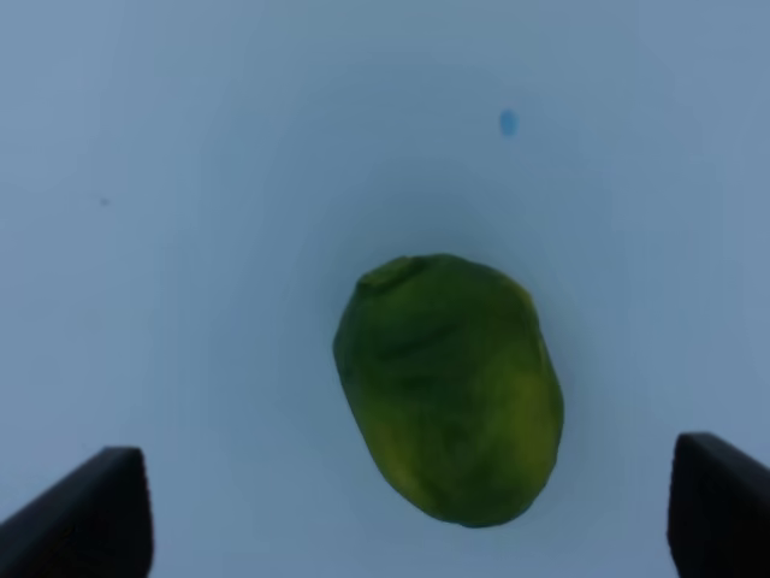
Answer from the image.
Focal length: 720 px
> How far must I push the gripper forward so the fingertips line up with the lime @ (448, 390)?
8 cm
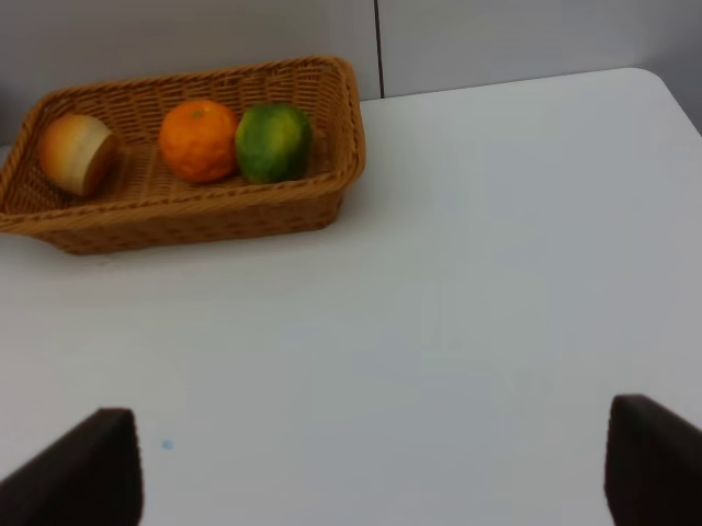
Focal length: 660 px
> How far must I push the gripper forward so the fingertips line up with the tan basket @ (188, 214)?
38 cm
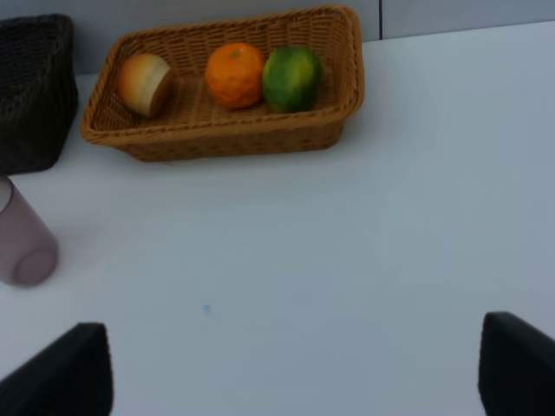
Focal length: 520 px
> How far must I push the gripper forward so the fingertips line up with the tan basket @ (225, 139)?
44 cm
